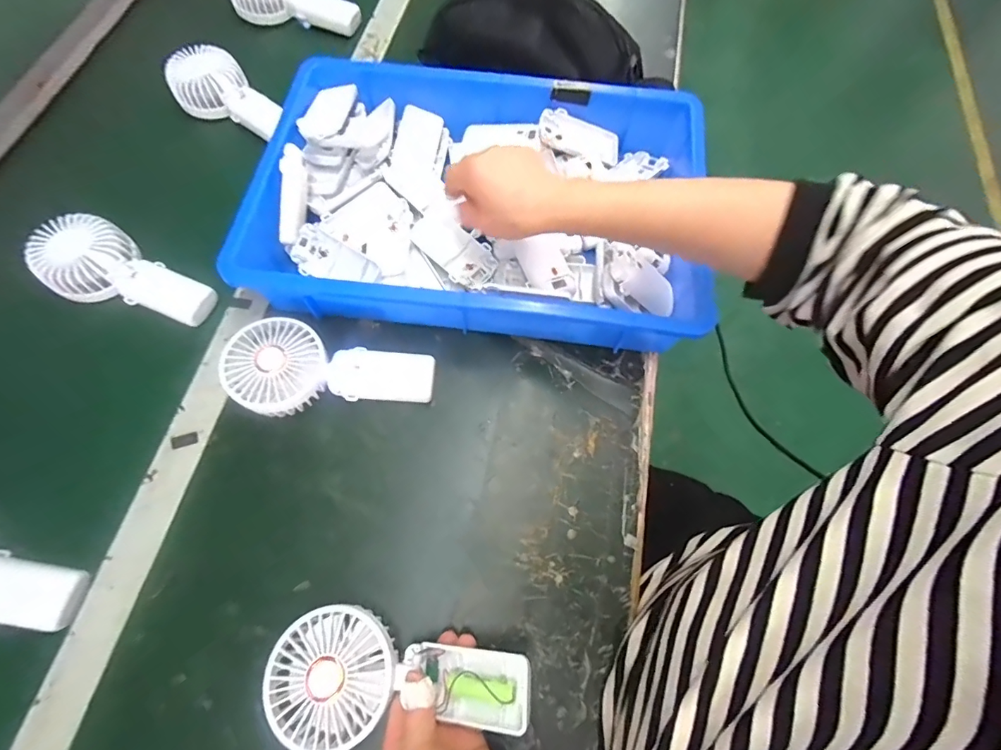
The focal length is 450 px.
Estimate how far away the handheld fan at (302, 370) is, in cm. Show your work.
Edge pixels: (217, 367), (434, 367)
Physical size ≈ 19.6 cm
Size in pixels = 434 - 217 = 217 px
Distance from the camera = focal length · physical size / size in pixels = 450 · 19.6 / 217 = 40.6 cm
